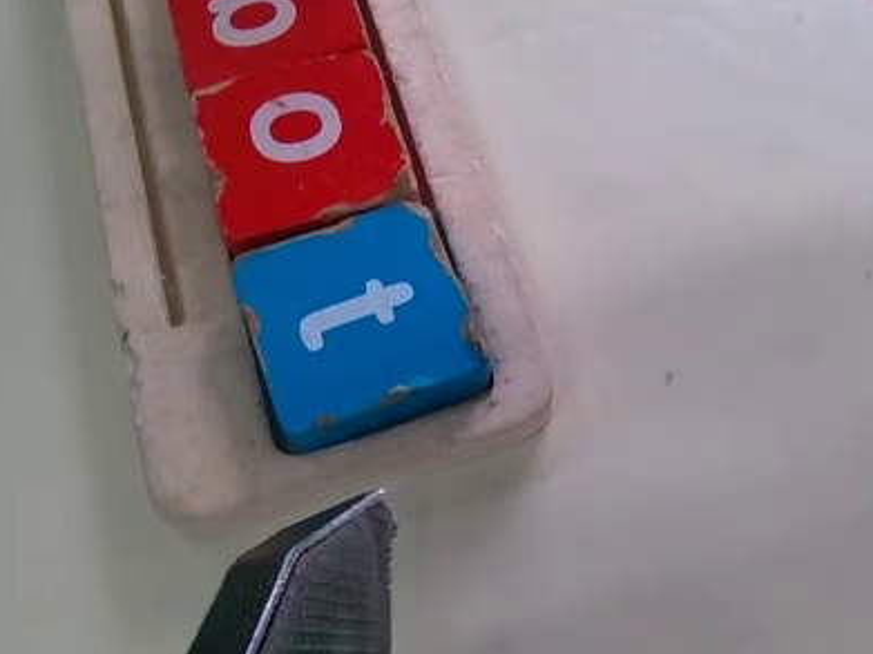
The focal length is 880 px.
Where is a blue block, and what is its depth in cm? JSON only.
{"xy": [358, 311], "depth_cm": 12.7}
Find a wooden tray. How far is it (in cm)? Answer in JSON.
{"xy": [217, 474], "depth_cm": 12.5}
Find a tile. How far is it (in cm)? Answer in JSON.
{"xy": [262, 5], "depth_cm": 14.4}
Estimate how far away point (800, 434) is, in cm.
13.7
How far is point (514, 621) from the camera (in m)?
0.127
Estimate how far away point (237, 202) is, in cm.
13.1
